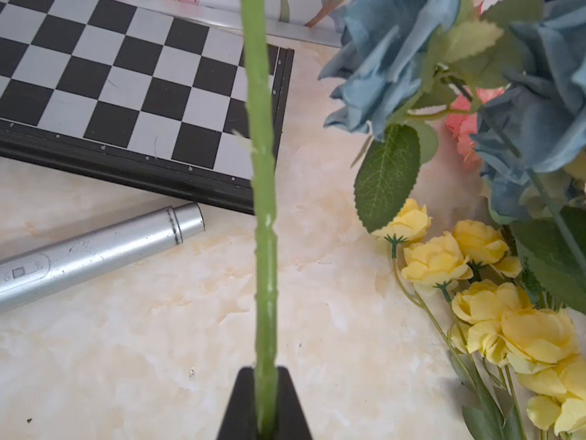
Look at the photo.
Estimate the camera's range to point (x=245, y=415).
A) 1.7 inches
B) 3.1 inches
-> B
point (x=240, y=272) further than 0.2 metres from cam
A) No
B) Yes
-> B
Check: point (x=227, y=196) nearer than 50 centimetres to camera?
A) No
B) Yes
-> B
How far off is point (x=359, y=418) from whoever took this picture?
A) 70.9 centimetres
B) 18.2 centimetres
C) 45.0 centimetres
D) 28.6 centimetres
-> D
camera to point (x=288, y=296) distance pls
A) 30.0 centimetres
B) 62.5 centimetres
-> A
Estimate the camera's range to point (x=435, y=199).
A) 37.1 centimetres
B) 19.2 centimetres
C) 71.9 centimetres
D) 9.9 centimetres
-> A
